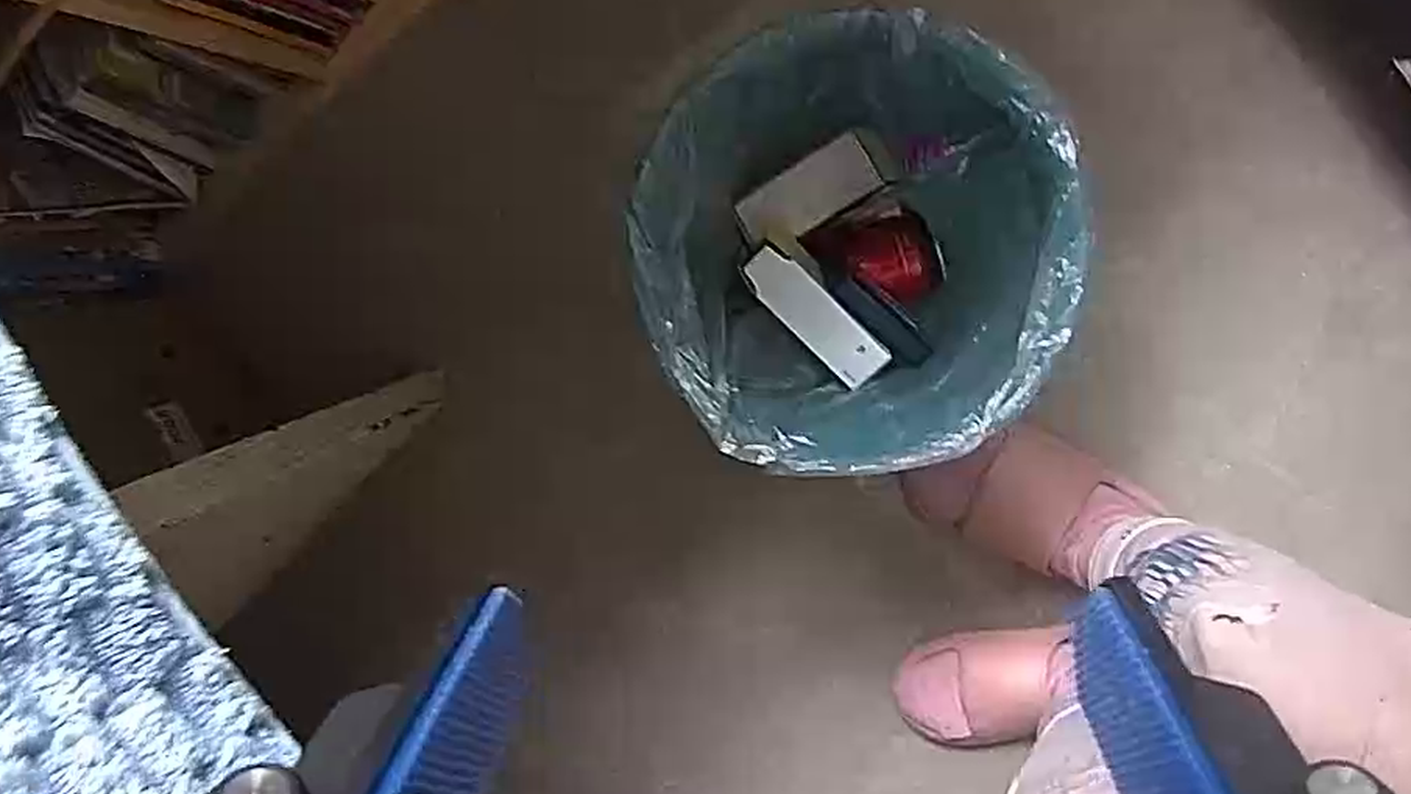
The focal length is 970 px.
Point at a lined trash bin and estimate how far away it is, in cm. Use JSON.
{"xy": [696, 347], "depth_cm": 51.3}
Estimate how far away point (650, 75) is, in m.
0.754
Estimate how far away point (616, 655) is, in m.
0.799
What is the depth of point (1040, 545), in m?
0.733
